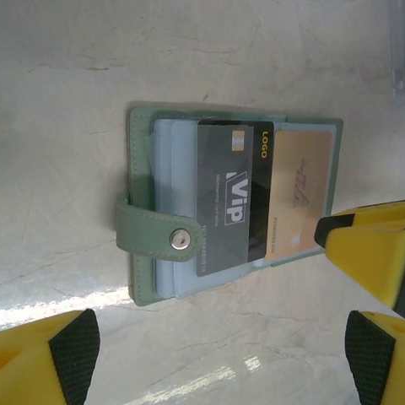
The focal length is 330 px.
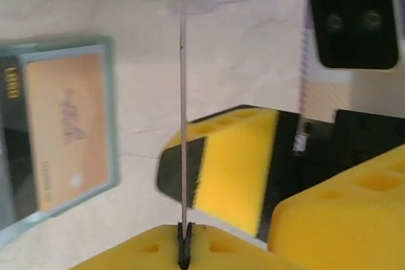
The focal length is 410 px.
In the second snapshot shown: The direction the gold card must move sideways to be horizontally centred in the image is right.
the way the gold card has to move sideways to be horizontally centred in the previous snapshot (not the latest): left.
